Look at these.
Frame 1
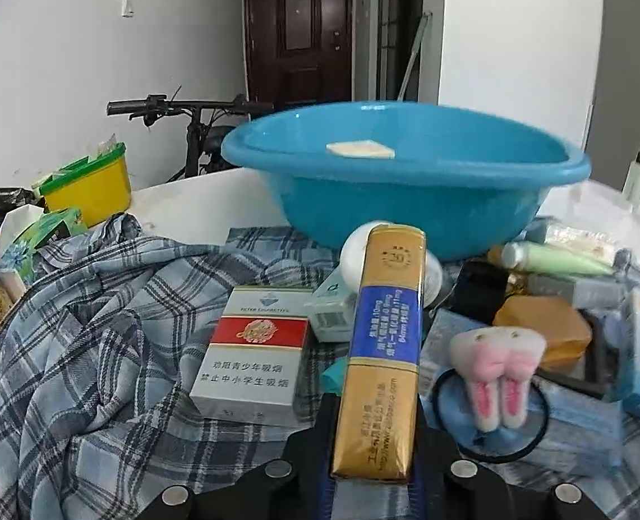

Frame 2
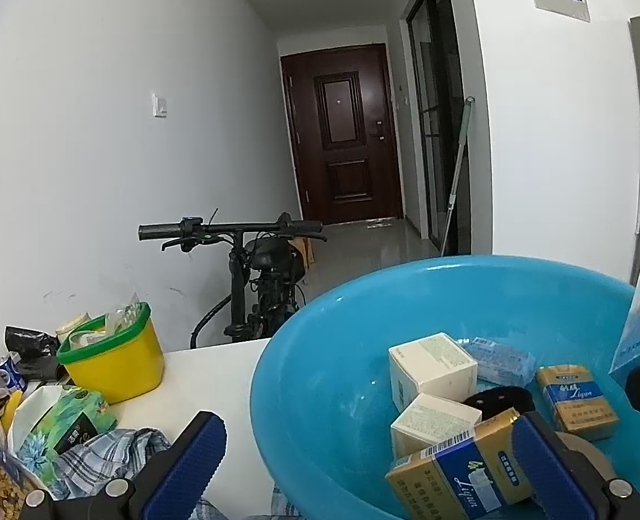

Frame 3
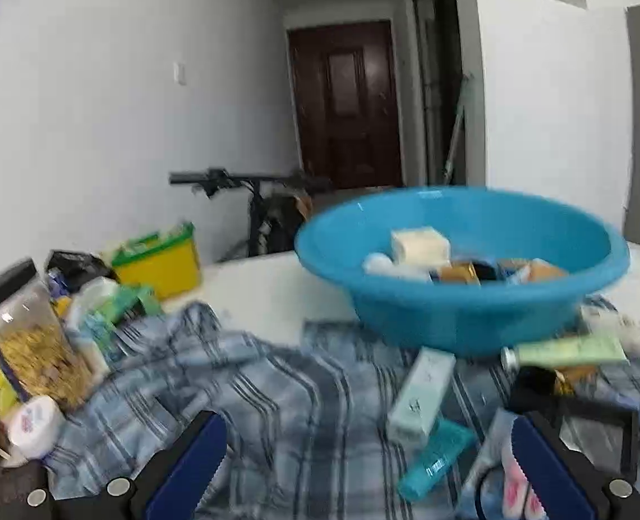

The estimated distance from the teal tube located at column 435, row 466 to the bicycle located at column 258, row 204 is 853 millimetres.
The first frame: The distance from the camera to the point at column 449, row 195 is 199 millimetres.
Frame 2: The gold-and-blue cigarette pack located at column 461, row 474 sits 152 millimetres from the camera.
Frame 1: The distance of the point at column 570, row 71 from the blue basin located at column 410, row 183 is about 1883 millimetres.
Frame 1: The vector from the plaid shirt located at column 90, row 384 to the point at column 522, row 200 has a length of 307 millimetres.
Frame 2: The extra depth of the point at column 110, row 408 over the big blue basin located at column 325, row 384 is 90 millimetres.
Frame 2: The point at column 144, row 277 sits 984 millimetres from the camera.
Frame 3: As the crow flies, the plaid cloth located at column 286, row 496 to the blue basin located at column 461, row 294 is 170 millimetres.
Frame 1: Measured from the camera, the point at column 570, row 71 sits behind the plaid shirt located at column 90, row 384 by 1074 millimetres.
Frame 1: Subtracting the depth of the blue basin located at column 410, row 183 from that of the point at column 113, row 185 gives 241 millimetres.
